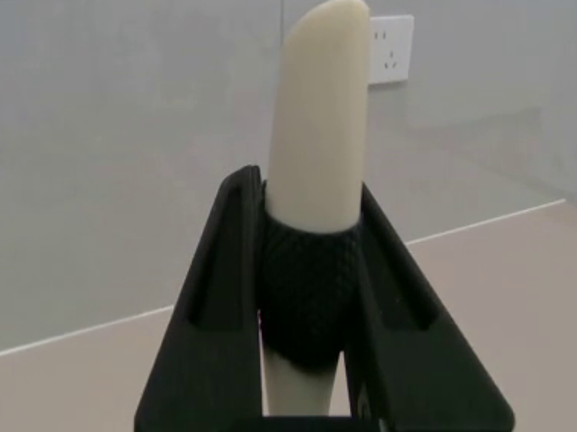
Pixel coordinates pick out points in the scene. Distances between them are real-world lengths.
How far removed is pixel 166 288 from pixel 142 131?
0.688 feet

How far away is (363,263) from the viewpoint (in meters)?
0.090

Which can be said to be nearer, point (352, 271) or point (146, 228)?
point (352, 271)

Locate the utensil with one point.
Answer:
(321, 87)

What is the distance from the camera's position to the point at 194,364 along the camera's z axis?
70mm

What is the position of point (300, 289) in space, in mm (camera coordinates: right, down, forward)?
(2, 12, 83)

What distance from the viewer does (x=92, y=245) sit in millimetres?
542

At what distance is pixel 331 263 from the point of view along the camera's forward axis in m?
0.082

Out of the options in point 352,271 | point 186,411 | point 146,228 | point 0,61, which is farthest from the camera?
point 146,228

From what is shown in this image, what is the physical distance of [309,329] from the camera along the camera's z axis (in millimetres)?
86

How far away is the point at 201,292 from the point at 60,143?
0.453 metres

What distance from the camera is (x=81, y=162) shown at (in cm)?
49.4

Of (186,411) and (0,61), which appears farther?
(0,61)

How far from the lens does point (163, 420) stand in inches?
2.46

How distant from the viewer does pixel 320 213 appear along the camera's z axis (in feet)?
0.263

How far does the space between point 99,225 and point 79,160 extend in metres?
0.081

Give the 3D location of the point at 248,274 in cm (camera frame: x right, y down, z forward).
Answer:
(-0.7, 1.0, 8.7)

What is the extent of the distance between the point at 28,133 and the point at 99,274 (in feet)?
0.605
